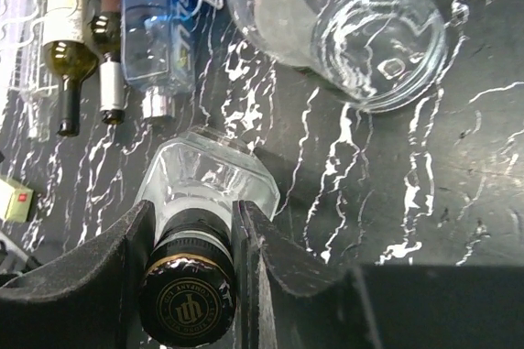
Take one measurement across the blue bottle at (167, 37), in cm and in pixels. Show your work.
Actual size ≈ 7.6 cm
Edge pixels: (122, 37), (193, 37)
Apparent size = 193 - 122 = 71 px
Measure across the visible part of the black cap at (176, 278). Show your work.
Actual size ≈ 2.4 cm
Edge pixels: (144, 278), (234, 278)
Apparent size = 234 - 144 = 90 px
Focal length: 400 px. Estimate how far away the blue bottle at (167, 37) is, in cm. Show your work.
Depth = focal length * actual size / apparent size = 400 * 7.6 / 71 = 42.8 cm
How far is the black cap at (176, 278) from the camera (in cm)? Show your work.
Depth = focal length * actual size / apparent size = 400 * 2.4 / 90 = 10.7 cm
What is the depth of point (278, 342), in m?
0.07
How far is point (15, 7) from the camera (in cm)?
77.4
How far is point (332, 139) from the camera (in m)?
0.33
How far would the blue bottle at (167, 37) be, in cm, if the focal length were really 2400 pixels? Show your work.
Depth = focal length * actual size / apparent size = 2400 * 7.6 / 71 = 256.9 cm
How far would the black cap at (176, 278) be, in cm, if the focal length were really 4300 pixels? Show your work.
Depth = focal length * actual size / apparent size = 4300 * 2.4 / 90 = 114.7 cm
